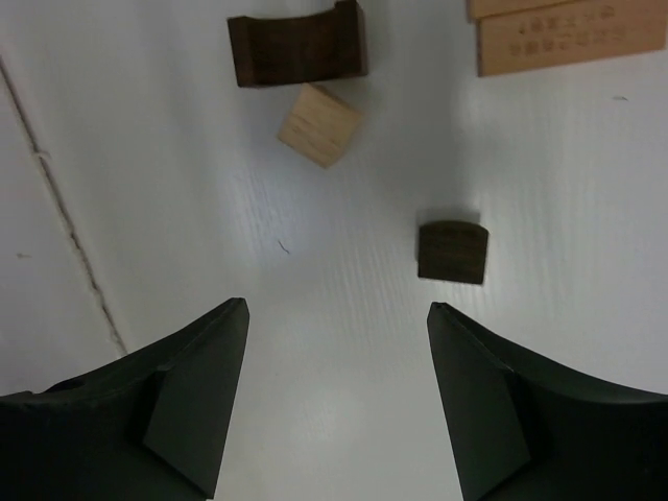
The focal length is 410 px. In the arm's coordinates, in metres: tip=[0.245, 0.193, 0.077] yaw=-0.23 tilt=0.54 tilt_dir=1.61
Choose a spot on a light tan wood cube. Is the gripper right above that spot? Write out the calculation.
Light tan wood cube: pixel (318, 127)
Spot straight below the gripper: (362, 239)
Offset right in the image ≈ -0.018 m
Offset up in the image ≈ 0.063 m
Image right, in the arm's axes = (cos(yaw), sin(yaw)) = (cos(-0.23), sin(-0.23)) = (0.974, -0.228)
Image up, in the arm's axes = (-sin(yaw), cos(yaw)) = (0.228, 0.974)
Move = offset right × image right + offset up × image up = -0.018 × (0.974, -0.228) + 0.063 × (0.228, 0.974) = (-0.003, 0.065) m
Goal = tip + move = (0.245, 0.193) + (-0.003, 0.065) = (0.242, 0.258) m
Distance to move = √((-0.003)² + 0.065²) = 0.065 m
Lined up (within 0.02 m)? 0.065 ≥ 0.02, so no
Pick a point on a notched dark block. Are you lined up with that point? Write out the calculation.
Notched dark block: pixel (320, 46)
Spot straight below the gripper: (362, 239)
Offset right in the image ≈ -0.018 m
Offset up in the image ≈ 0.099 m
Image right, in the arm's axes = (cos(yaw), sin(yaw)) = (cos(-0.23), sin(-0.23)) = (0.974, -0.228)
Image up, in the arm's axes = (-sin(yaw), cos(yaw)) = (0.228, 0.974)
Move = offset right × image right + offset up × image up = -0.018 × (0.974, -0.228) + 0.099 × (0.228, 0.974) = (0.005, 0.101) m
Goal = tip + move = (0.245, 0.193) + (0.005, 0.101) = (0.250, 0.294) m
Distance to move = √(0.005² + 0.101²) = 0.101 m
Lined up (within 0.02 m)? 0.101 ≥ 0.02, so no
